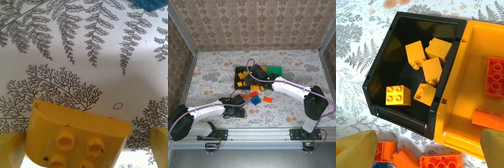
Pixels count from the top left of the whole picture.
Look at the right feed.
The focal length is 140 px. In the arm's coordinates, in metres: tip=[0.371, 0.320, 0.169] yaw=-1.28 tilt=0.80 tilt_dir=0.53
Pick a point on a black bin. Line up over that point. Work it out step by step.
Black bin: pixel (381, 80)
Spot straight below the gripper: (446, 133)
Gap right in the picture ≈ -0.103 m
Gap up in the picture ≈ 0.085 m
Picture right, in the arm's axes = (cos(yaw), sin(yaw)) = (cos(-1.28), sin(-1.28)) = (0.287, -0.958)
Picture up, in the arm's axes = (-sin(yaw), cos(yaw)) = (0.958, 0.287)
Move = gap right × picture right + gap up × picture up = -0.103 × (0.287, -0.958) + 0.085 × (0.958, 0.287) = (0.052, 0.123) m
Goal = tip + move = (0.371, 0.320) + (0.052, 0.123) = (0.423, 0.443) m
Distance to move = √(0.052² + 0.123²) = 0.134 m
Lined up before the move (within 0.02 m)? 0.134 ≥ 0.02, so no
